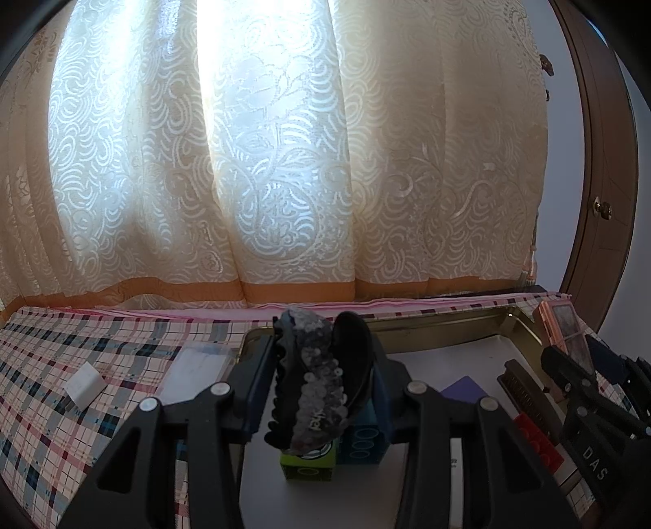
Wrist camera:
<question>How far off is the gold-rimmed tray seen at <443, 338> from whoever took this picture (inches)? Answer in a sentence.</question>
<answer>The gold-rimmed tray seen at <443, 338> sits 9.0 in from the camera.</answer>
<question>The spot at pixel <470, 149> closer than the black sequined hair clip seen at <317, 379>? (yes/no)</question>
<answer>No.</answer>
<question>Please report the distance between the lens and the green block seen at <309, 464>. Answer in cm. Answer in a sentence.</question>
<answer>The camera sees the green block seen at <309, 464> at a depth of 11.2 cm.</answer>
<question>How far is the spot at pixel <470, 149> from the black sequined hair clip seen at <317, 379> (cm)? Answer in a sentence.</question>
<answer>Measured in 3D, the distance from the spot at pixel <470, 149> to the black sequined hair clip seen at <317, 379> is 29.7 cm.</answer>
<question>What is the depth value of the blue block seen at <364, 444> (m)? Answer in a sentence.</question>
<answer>The range from the camera to the blue block seen at <364, 444> is 0.120 m.</answer>
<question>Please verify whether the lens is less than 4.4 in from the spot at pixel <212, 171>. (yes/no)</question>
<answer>No.</answer>
